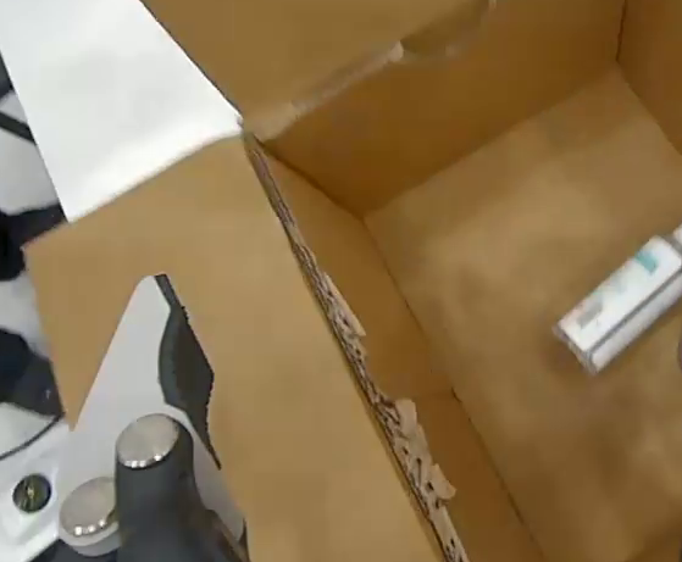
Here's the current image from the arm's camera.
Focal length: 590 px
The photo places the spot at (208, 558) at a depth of 8.6 cm.
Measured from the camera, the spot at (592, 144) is 38.2 cm away.
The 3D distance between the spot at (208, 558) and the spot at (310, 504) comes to 18.3 cm.
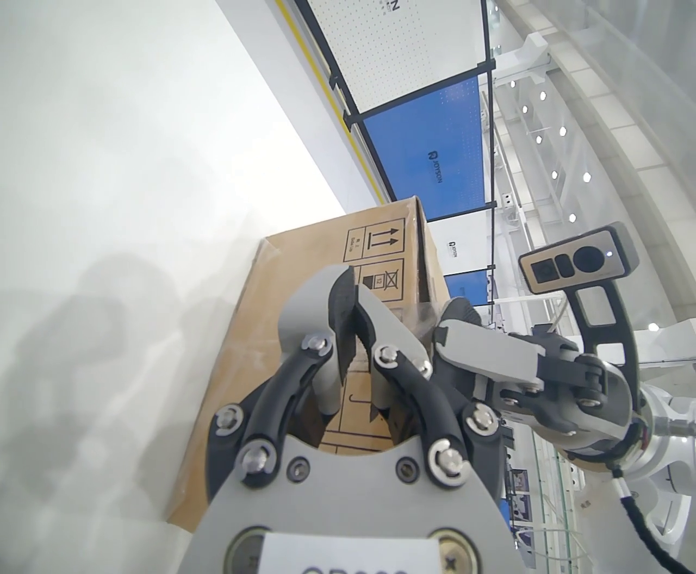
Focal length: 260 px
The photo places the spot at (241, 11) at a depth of 113.9 cm.
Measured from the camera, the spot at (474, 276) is 437.1 cm away.
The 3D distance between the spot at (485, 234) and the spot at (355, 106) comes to 231.6 cm.
